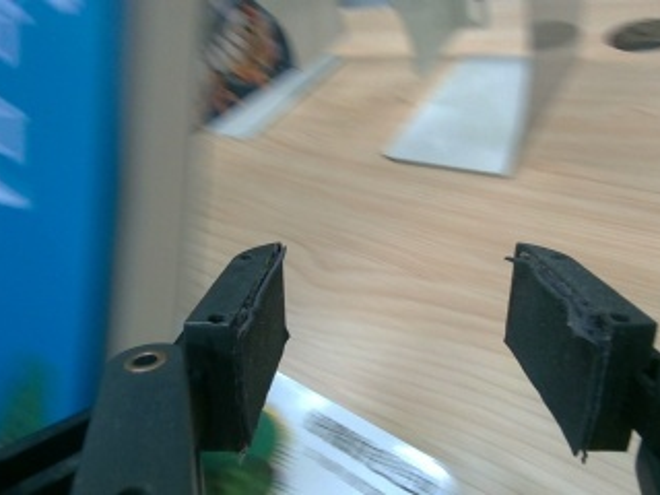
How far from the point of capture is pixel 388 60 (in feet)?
1.269

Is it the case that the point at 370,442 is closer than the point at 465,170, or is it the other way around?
the point at 370,442

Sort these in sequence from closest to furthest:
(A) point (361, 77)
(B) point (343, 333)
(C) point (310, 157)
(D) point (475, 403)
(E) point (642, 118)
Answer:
(D) point (475, 403) < (B) point (343, 333) < (E) point (642, 118) < (C) point (310, 157) < (A) point (361, 77)

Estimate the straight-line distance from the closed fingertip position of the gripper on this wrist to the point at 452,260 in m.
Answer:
0.110

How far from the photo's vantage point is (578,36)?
0.303 meters

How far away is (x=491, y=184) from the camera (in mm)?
239

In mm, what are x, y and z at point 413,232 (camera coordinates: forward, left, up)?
(234, -44, 8)

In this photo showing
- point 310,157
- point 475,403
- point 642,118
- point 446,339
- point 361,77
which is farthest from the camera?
point 361,77

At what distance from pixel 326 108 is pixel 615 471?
0.307 metres

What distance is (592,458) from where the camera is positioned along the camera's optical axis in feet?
0.453

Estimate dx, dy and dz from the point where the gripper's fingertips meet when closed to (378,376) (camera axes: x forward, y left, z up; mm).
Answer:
(73, -4, -47)

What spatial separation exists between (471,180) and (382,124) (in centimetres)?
9.6

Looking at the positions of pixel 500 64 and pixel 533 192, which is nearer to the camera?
pixel 533 192

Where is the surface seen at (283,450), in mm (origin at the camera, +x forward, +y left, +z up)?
(176, 18, -79)

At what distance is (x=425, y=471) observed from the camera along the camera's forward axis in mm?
151

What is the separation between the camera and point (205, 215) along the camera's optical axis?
31.2 cm

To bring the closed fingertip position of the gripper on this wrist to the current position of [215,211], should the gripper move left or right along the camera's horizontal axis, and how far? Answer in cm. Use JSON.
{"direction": "left", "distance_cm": 9.4}

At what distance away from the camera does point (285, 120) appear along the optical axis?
0.371 metres

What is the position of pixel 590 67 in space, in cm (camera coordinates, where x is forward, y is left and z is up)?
(28.5, -17.4, 12.0)

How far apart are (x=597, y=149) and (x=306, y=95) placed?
0.242 m

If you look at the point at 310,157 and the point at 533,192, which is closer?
the point at 533,192

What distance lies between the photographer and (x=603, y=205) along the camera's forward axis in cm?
20.4

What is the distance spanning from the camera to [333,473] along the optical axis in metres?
0.164

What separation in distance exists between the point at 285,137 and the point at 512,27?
8.18 inches

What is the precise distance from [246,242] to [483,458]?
0.179m

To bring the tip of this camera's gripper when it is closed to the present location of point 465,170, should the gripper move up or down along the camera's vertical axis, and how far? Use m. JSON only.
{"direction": "up", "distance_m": 0.051}

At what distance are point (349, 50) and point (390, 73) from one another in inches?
3.24
